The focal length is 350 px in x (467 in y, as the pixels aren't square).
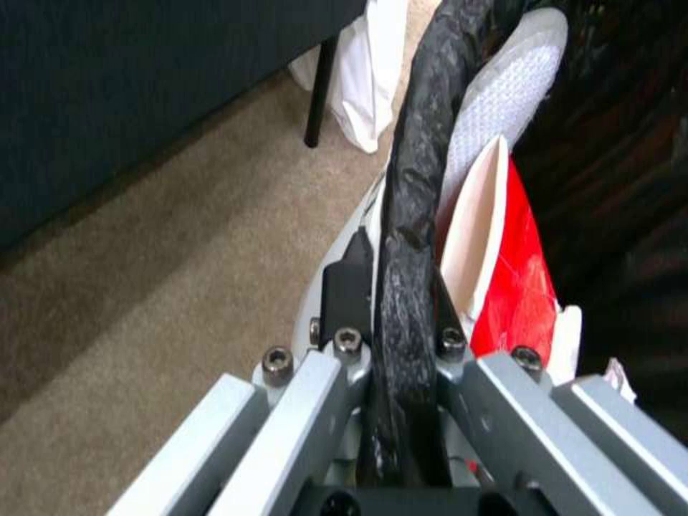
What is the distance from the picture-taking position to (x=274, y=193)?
55.9 cm

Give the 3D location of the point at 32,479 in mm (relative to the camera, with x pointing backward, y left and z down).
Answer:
(-337, 297, 160)

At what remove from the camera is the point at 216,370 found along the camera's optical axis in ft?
1.398

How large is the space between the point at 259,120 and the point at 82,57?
0.407m

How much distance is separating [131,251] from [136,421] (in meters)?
0.167

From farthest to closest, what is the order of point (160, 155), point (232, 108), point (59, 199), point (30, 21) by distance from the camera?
point (232, 108), point (160, 155), point (59, 199), point (30, 21)

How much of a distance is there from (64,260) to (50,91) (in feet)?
0.924

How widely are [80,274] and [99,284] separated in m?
0.024

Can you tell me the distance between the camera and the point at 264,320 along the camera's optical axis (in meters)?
0.469

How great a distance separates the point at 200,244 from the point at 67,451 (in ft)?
0.740

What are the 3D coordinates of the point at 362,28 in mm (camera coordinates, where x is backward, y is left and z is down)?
(-515, -32, -257)

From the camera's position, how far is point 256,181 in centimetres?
55.7

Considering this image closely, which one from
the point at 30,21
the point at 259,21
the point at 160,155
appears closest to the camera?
the point at 30,21

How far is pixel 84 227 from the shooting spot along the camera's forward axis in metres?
0.451

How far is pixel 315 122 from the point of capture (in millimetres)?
589

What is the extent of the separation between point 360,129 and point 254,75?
285 mm

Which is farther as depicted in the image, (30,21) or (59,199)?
(59,199)

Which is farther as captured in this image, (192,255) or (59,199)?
(192,255)

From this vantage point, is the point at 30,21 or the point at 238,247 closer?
the point at 30,21

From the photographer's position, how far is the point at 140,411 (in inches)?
15.19

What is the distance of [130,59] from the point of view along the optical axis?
0.793 ft

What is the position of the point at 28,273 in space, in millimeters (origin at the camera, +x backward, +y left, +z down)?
(-410, 368, 12)

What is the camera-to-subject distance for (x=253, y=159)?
57.4 cm
